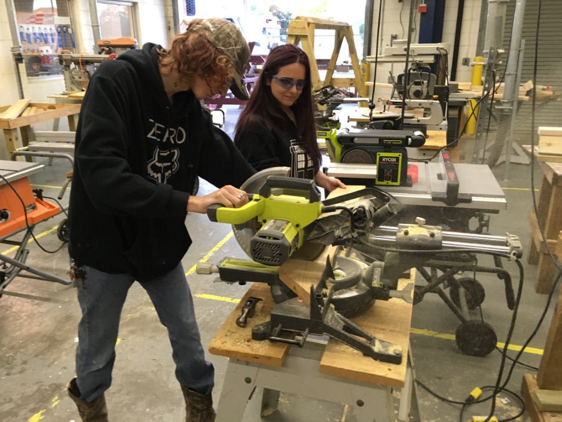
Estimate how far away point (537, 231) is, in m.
2.596
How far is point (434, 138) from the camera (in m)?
2.930
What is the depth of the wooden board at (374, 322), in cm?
94.0
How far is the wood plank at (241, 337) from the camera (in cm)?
98.1
